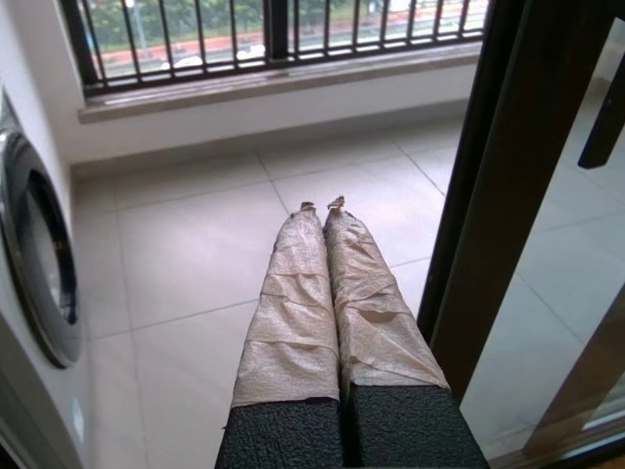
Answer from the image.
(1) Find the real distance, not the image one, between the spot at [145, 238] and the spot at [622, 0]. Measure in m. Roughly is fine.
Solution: Close to 1.6 m.
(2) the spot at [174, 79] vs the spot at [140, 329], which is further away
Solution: The spot at [174, 79] lies farther out.
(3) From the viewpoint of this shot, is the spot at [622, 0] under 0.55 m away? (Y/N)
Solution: Y.
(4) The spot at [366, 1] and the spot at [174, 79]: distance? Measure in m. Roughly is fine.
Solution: Roughly 0.8 m in a straight line.
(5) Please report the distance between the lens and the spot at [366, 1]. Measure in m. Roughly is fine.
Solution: Depth: 2.1 m.
